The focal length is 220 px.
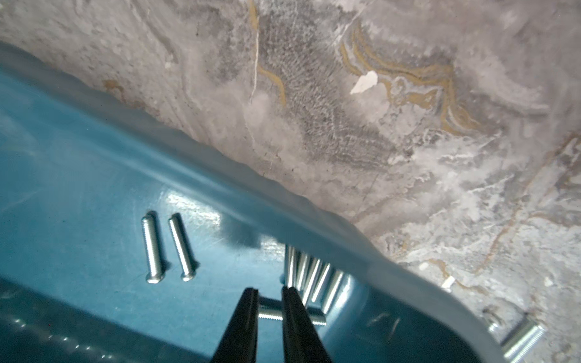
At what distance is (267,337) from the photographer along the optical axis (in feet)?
0.440

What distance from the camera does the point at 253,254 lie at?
118 mm

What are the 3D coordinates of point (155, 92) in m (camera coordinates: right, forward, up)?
(-0.063, 0.094, 0.039)

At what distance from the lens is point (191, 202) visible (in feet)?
0.352

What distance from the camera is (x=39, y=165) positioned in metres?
0.095

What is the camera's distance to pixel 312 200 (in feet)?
0.377

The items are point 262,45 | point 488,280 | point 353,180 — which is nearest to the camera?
point 262,45

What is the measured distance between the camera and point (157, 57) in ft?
0.297

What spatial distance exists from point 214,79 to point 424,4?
3.74 inches

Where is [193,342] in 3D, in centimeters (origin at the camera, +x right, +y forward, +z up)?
(-6.1, 13.2, -9.4)

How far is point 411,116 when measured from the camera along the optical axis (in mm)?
107

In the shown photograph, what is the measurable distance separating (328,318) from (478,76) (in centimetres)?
13.9

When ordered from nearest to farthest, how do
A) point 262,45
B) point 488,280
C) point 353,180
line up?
point 262,45 → point 353,180 → point 488,280

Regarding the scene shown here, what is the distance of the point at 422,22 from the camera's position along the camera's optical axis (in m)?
0.096

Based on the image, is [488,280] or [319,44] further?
[488,280]

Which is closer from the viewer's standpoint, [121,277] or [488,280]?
[121,277]

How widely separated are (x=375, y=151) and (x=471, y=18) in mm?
64

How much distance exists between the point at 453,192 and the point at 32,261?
0.231 metres

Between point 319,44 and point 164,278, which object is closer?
point 319,44

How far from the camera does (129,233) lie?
0.109m

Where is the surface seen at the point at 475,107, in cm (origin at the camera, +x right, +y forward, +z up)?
(8.7, 10.8, 3.3)

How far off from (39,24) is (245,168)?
10.6 cm

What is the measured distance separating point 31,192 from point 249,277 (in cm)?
11.8
